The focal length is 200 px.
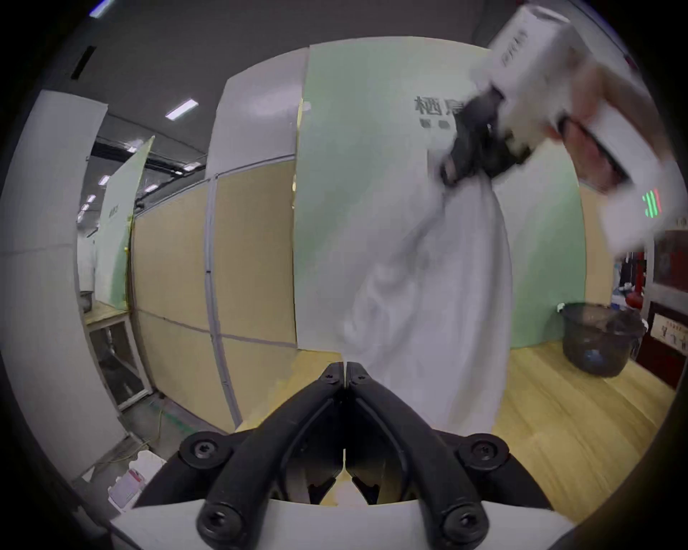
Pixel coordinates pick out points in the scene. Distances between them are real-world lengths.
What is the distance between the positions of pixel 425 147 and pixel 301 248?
1.668 ft

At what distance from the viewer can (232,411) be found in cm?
75.8

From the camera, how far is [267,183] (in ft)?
2.064

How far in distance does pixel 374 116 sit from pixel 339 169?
23.6 cm

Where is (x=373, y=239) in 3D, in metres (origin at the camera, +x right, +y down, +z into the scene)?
(0.084, -0.103, 0.574)

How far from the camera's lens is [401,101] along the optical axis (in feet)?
1.698

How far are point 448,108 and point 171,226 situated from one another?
1.302m

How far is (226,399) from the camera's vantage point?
0.757 metres

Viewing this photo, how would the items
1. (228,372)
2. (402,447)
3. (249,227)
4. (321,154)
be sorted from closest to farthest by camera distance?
(402,447)
(321,154)
(249,227)
(228,372)

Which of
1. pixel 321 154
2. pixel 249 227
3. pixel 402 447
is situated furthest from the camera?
pixel 249 227

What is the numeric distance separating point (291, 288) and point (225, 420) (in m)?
0.888

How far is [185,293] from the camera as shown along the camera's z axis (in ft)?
2.488

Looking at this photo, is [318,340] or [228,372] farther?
[228,372]

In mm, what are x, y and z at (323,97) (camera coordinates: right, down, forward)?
(-77, -663, 565)

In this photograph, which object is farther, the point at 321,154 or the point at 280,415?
the point at 321,154

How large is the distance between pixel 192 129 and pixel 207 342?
728.6 cm

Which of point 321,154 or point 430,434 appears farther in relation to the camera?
point 321,154

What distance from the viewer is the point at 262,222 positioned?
0.641 m

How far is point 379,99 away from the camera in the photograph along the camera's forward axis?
1.742 ft

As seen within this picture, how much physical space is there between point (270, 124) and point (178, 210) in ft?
1.948

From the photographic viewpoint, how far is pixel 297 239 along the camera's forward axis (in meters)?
0.617

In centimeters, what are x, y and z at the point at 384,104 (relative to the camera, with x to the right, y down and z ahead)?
(13.8, -59.2, 53.0)

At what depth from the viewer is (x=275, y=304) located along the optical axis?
2.142ft
